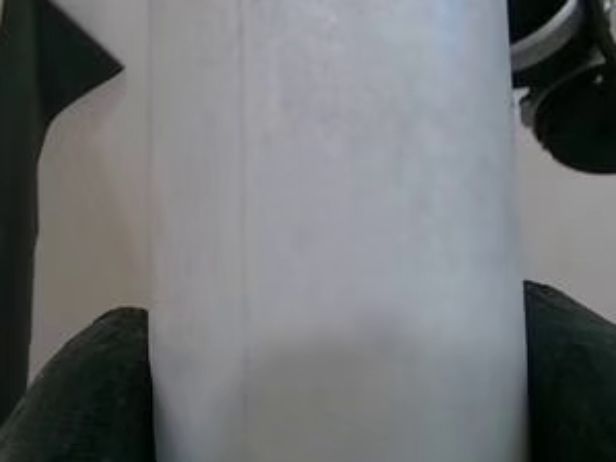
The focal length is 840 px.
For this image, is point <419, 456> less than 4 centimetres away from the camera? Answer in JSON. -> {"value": false}
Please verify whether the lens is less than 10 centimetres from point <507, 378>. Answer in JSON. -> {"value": true}
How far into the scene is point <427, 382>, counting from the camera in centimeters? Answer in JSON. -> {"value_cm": 7.1}
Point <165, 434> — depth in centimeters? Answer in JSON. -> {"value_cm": 7.5}
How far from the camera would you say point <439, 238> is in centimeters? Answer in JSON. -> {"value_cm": 7.2}
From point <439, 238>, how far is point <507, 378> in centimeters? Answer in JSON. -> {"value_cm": 1.4}
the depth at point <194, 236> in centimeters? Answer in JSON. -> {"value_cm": 7.5}
